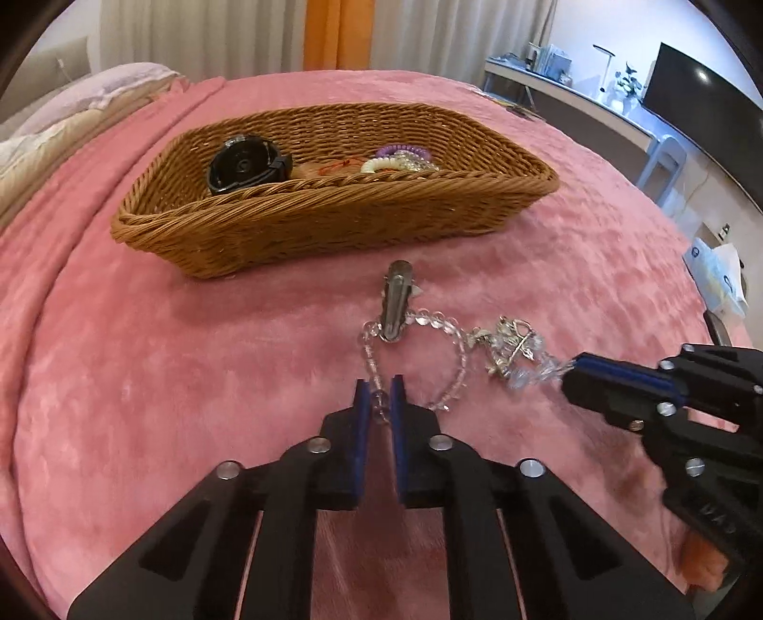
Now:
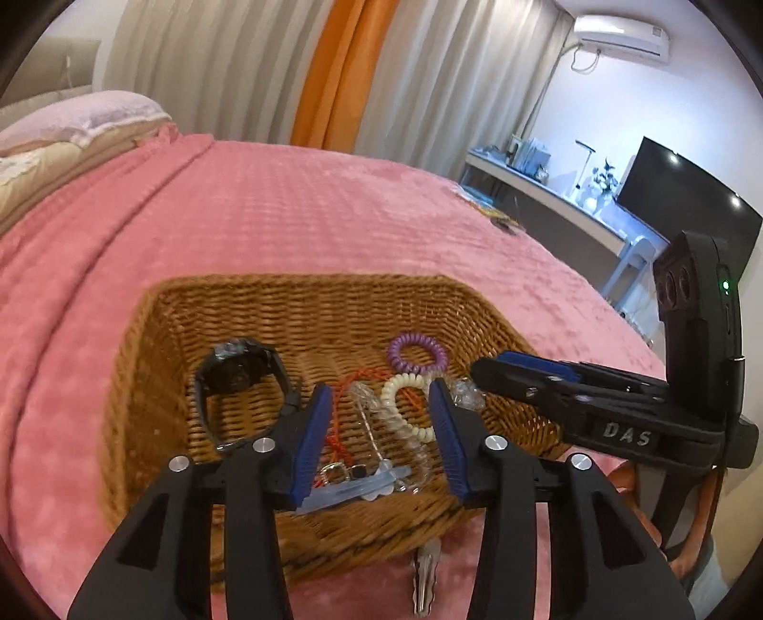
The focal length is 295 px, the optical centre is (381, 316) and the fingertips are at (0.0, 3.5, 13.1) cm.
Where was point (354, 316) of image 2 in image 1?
[344, 133]
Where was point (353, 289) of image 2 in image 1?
[341, 112]
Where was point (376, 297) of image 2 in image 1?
[363, 118]
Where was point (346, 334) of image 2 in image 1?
[339, 146]
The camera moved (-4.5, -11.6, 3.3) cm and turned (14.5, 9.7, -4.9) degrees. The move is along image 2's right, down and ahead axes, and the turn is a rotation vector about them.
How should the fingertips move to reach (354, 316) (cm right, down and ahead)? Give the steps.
In image 1: (344, 133)
Lens distortion: too large to triangulate
Depth by eye ~ 24.1 cm
Right of the camera = (x - centre x) * depth / focal length = (354 - 381) * 24.1 / 295 = -2.2 cm
Down from the camera = (y - centre y) * depth / focal length = (316 - 316) * 24.1 / 295 = 0.0 cm
From the fingertips = (right, down, depth) - fingertips = (-2.2, 0.0, 24.1) - (0.0, 3.5, 13.1) = (-2.2, -3.5, 11.0) cm
If I closed now, would that point be between the fingertips? no
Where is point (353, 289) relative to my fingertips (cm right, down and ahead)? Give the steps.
In image 1: (341, 112)
Lens distortion: too large to triangulate
Depth by eye ~ 23.3 cm
Right of the camera = (x - centre x) * depth / focal length = (353 - 381) * 23.3 / 295 = -2.2 cm
Down from the camera = (y - centre y) * depth / focal length = (289 - 316) * 23.3 / 295 = -2.1 cm
From the fingertips = (right, down, depth) - fingertips = (-2.2, -2.1, 23.3) - (0.0, 3.5, 13.1) = (-2.2, -5.6, 10.2) cm
If I closed now, would that point be between the fingertips? no
